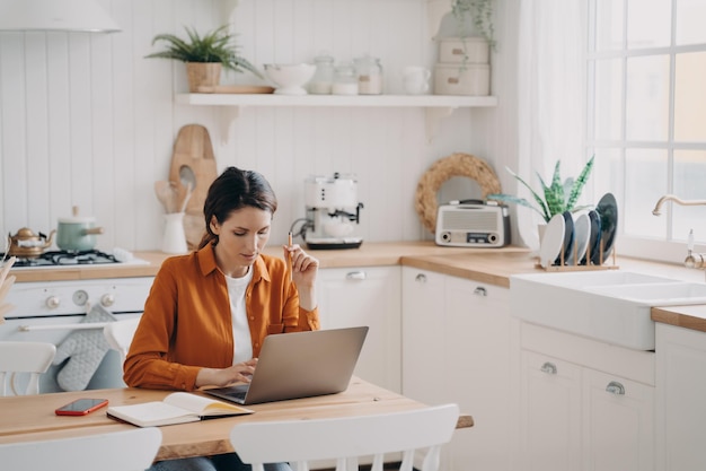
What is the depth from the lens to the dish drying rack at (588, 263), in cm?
387.3
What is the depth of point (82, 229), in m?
4.266
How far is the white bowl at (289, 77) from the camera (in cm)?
452.3
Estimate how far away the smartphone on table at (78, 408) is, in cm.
239.5
